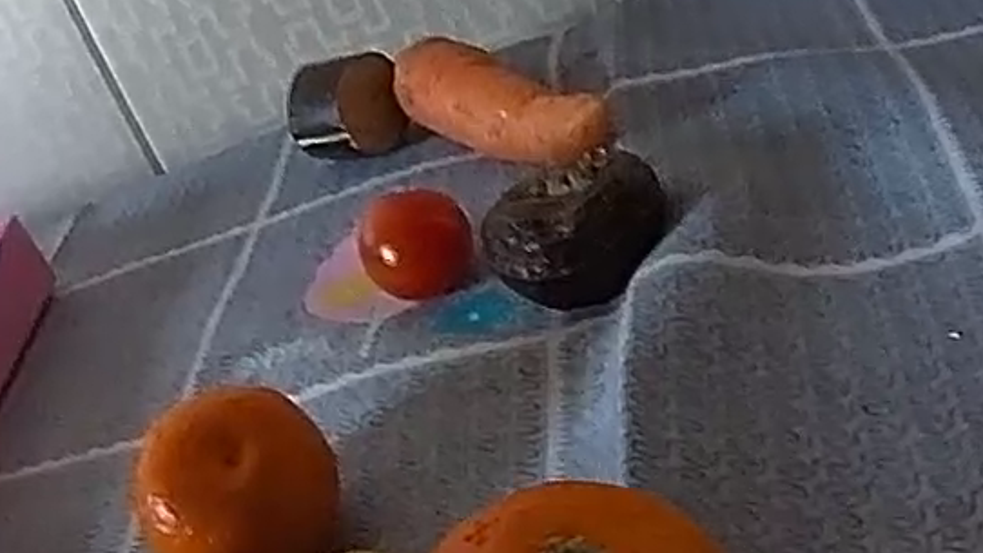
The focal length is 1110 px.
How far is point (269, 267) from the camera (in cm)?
32.5
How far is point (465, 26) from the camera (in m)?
0.41
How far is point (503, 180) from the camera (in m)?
0.32
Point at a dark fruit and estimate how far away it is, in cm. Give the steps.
Location: (564, 236)
Endpoints: (488, 266), (668, 204)
Size in the image = √((668 - 488)² + (266 - 204)²) = 190 px
True size ≈ 4.4 cm
Distance = focal length × true size / size in the image = 1110 × 4.4 / 190 = 25.7 cm
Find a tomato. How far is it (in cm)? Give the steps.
Location: (414, 236)
Endpoints: (359, 258), (470, 231)
Size in the image = √((470 - 359)² + (258 - 231)²) = 114 px
True size ≈ 2.9 cm
Distance = focal length × true size / size in the image = 1110 × 2.9 / 114 = 28.2 cm
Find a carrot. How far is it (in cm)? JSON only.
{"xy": [454, 89], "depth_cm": 32.7}
